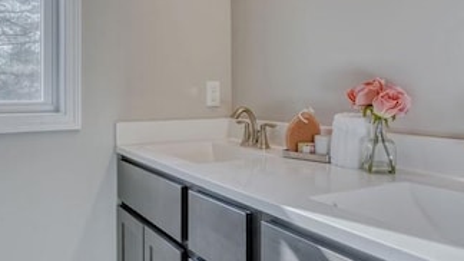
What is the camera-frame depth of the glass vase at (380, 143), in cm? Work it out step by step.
Edge pixels: (381, 120), (378, 174)
Actual size across the view: about 16.3 cm
Size in pixels = sqrt((381 - 378)^2 + (174 - 120)^2) = 54 px
Focal length: about 420 px
Depth = focal length * actual size / size in pixels = 420 * 16.3 / 54 = 126.8 cm
